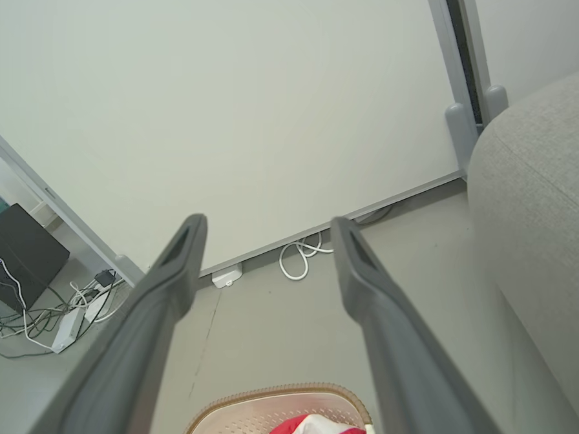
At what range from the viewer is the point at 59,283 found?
173.2 cm

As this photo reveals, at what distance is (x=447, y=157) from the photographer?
0.738m

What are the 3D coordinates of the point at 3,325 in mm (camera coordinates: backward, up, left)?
(-1537, -570, 1496)

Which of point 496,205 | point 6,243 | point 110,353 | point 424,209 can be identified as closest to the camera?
point 110,353

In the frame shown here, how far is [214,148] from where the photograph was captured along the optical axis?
28.61 inches

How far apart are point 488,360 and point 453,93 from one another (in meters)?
0.503

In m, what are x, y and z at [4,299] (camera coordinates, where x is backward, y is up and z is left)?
(-1.489, -0.420, 1.445)

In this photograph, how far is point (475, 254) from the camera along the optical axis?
0.662 metres

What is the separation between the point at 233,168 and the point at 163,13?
343 mm

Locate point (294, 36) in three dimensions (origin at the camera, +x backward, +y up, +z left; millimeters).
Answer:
(-593, 345, -10)

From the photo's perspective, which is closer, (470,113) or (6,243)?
(470,113)

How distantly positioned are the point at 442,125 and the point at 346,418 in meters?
0.596

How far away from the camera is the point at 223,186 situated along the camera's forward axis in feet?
2.574

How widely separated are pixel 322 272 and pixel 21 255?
184.7cm

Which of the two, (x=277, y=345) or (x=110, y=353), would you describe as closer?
(x=110, y=353)

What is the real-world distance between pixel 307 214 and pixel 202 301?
0.440 metres

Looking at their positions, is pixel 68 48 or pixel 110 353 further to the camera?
pixel 68 48

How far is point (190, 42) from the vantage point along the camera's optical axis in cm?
59.8

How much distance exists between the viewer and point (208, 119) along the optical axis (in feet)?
2.252

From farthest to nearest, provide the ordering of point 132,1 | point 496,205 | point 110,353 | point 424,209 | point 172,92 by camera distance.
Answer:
point 424,209, point 172,92, point 132,1, point 496,205, point 110,353

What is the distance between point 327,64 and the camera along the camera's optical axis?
621 mm

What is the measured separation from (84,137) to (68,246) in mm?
1919

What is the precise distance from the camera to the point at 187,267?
8.4cm
